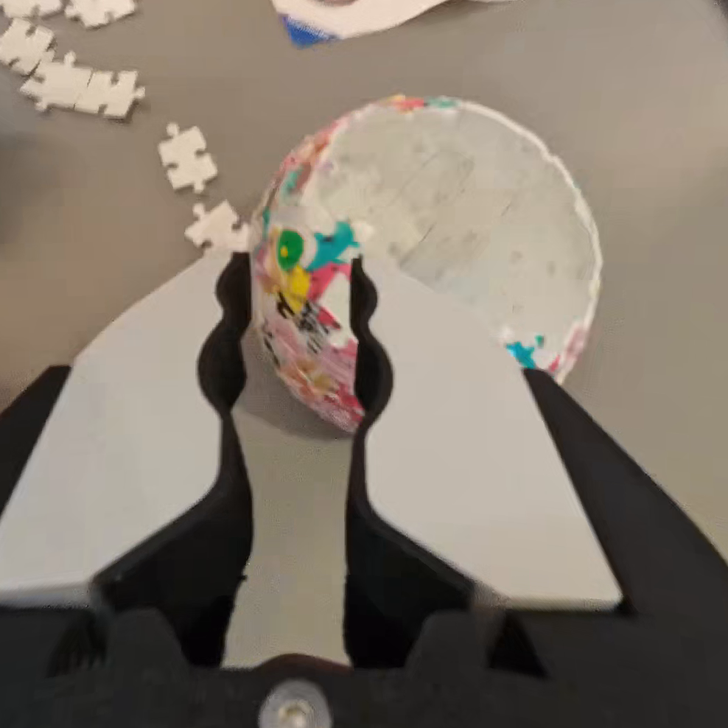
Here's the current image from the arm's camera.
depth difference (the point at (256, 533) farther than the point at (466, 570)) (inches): 7.7
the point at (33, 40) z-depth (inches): 11.6
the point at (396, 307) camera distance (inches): 4.2
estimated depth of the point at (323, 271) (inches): 6.9
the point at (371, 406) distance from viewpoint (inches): 4.1
